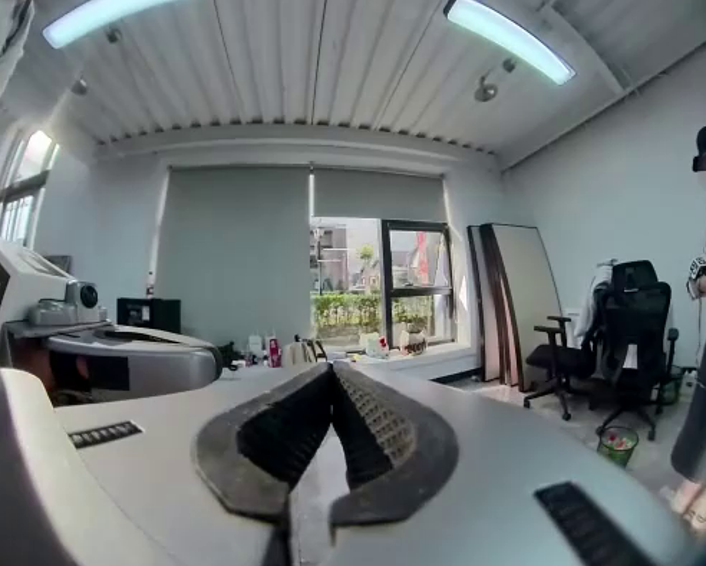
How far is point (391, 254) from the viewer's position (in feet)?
8.590

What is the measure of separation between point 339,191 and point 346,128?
0.770 metres

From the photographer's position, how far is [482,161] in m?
2.569

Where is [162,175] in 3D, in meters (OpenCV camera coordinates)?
(-2.320, -1.253, 1.857)

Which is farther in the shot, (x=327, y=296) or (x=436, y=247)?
(x=436, y=247)

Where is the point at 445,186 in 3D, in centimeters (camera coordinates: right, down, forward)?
(131.1, -130.6, 272.1)

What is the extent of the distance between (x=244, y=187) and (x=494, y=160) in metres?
3.501

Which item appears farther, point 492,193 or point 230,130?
point 492,193

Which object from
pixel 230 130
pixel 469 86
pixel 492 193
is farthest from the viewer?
pixel 492 193

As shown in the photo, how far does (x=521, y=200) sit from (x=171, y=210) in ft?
15.007

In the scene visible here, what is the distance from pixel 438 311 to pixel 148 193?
3953 mm

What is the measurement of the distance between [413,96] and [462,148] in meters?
1.180

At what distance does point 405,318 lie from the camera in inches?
106.58

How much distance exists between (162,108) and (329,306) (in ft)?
9.739

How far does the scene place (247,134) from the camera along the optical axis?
1.903 m

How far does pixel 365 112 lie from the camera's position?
1.942 meters

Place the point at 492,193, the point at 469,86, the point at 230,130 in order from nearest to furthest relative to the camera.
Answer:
the point at 469,86, the point at 230,130, the point at 492,193

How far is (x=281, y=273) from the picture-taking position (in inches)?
88.59

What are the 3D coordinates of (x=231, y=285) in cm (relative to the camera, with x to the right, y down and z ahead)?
(-129.2, 4.8, 211.2)

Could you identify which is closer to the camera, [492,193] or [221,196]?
[221,196]

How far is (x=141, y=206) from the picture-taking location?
1749 millimetres

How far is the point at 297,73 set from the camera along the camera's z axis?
4.520 feet

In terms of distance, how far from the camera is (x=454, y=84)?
4.935ft
